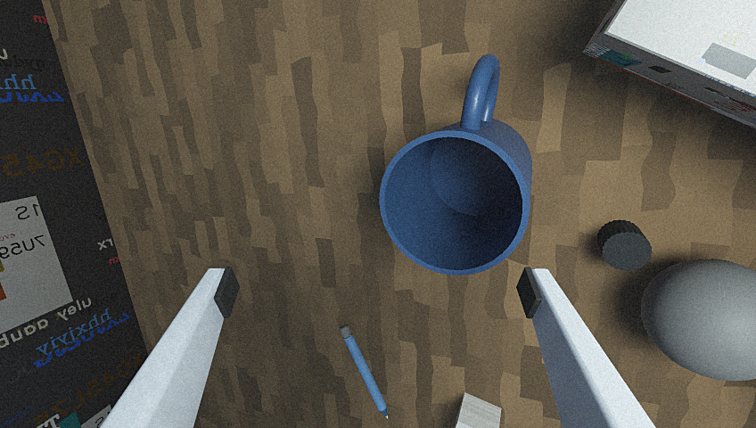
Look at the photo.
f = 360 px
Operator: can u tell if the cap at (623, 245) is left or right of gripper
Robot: Right
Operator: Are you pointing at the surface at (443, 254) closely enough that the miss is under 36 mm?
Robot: No
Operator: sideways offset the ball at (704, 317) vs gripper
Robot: 168 mm right
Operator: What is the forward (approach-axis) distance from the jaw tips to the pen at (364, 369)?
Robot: 77 mm
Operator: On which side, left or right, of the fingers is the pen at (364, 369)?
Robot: Left
